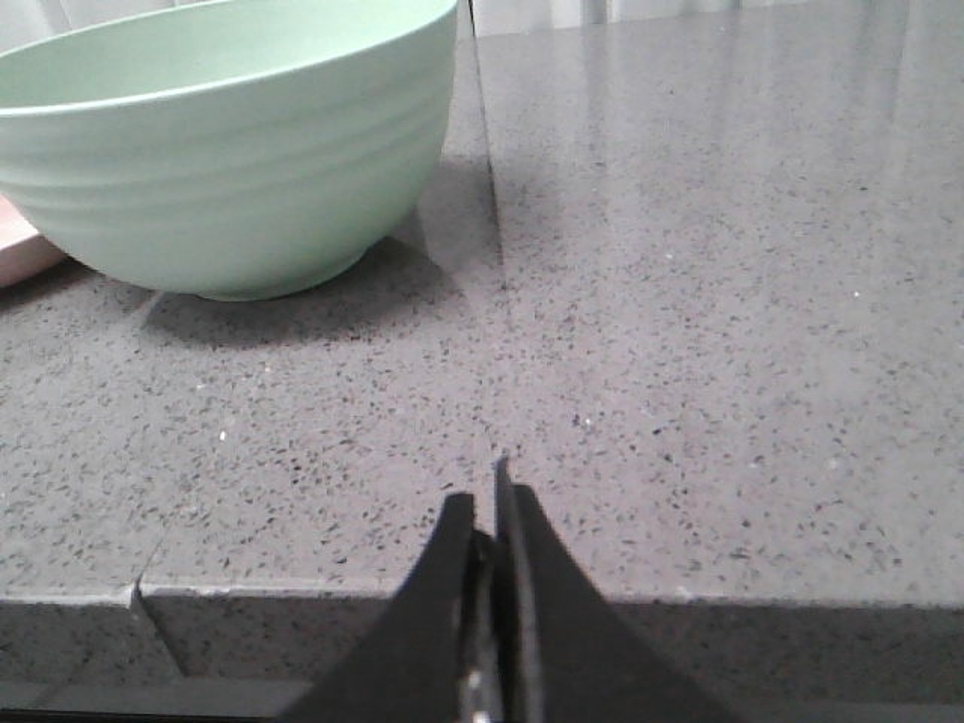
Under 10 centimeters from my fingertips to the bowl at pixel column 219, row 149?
no
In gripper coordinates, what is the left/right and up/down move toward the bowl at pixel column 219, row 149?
left: 8.2 centimeters, up: 4.7 centimeters
